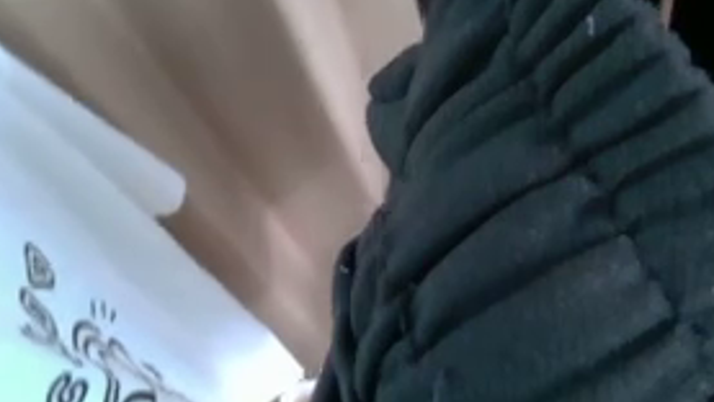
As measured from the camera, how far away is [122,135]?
68.2 centimetres

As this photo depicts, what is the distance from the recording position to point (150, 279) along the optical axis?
2.359 feet

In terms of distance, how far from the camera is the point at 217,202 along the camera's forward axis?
892 mm

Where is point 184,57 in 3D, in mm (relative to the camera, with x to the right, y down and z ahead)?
(-165, -137, 841)

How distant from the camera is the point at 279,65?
88.8cm

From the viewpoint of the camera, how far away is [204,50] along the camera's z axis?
843mm

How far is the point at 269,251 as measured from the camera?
1025 millimetres

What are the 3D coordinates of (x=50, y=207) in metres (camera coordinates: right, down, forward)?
(-0.211, 0.005, 0.592)

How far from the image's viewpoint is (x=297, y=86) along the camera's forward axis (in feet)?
3.020

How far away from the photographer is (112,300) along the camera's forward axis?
646 mm

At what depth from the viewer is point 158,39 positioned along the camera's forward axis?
813 millimetres

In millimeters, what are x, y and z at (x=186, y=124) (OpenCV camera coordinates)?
(-168, -75, 862)
